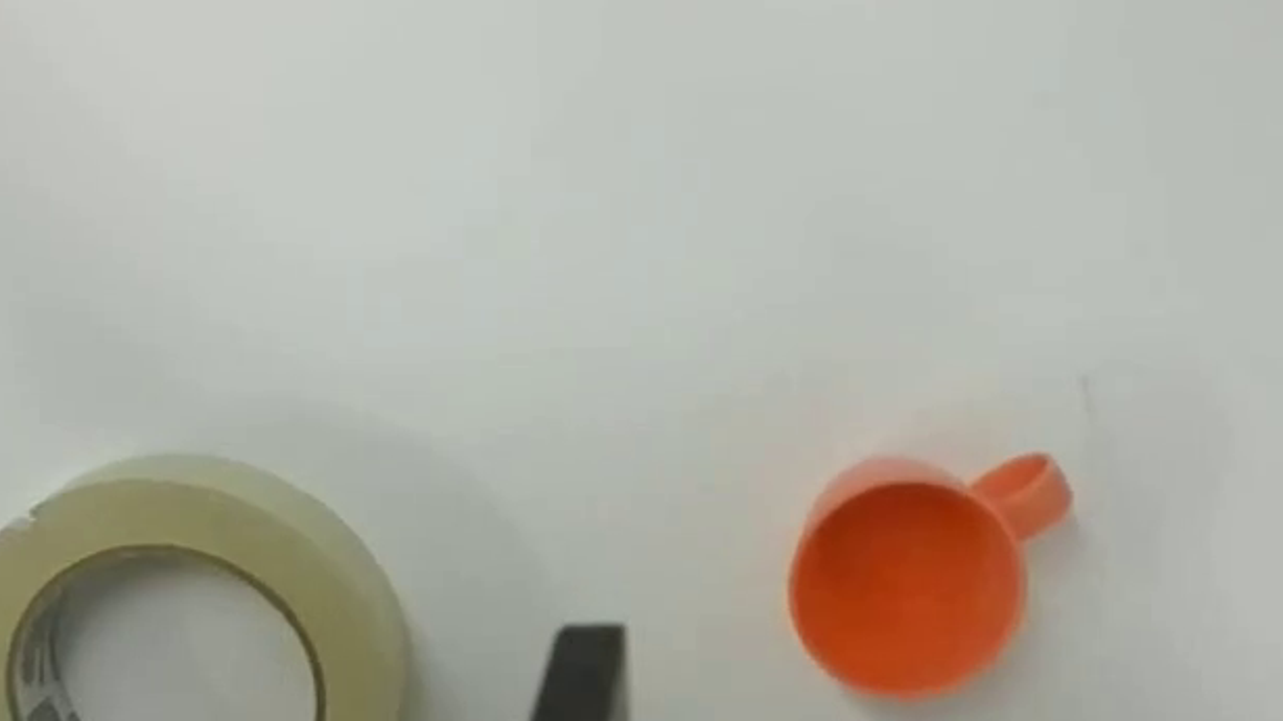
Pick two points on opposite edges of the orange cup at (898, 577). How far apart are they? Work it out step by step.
Actual size ≈ 6.1 cm
Edges: (788, 580), (1022, 574)
Apparent size = √((1022 - 788)² + (580 - 574)²) = 234 px
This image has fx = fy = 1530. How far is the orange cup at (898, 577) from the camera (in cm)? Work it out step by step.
Distance from the camera = focal length × actual size / apparent size = 1530 × 6.1 / 234 = 39.9 cm
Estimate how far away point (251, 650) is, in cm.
42.7
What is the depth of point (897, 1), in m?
0.384
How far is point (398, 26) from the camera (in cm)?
38.0
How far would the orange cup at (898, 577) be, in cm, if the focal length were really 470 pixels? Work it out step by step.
Distance from the camera = focal length × actual size / apparent size = 470 × 6.1 / 234 = 12.3 cm
